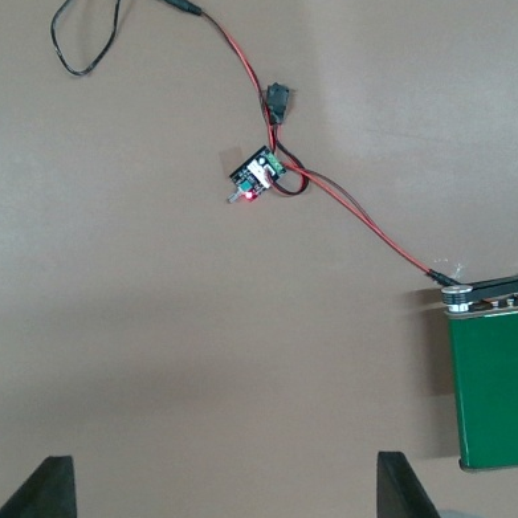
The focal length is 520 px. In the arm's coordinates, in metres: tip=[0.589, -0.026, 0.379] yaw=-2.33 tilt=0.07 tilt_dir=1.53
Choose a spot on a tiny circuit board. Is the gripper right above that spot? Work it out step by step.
Tiny circuit board: at (252, 179)
Spot straight below the gripper: (272, 280)
Gap right in the picture ≈ -0.018 m
Gap up in the picture ≈ 0.106 m
Picture right, in the arm's axes = (cos(yaw), sin(yaw)) = (cos(-2.33), sin(-2.33)) = (-0.688, -0.725)
Picture up, in the arm's axes = (-sin(yaw), cos(yaw)) = (0.725, -0.688)
Move = gap right × picture right + gap up × picture up = -0.018 × (-0.688, -0.725) + 0.106 × (0.725, -0.688) = (0.089, -0.060) m
New position = tip + move = (0.589, -0.026) + (0.089, -0.060) = (0.678, -0.086) m
Length of the move = √(0.089² + (-0.060)²) = 0.107 m
Lined up (within 0.02 m)? 0.107 ≥ 0.02, so no
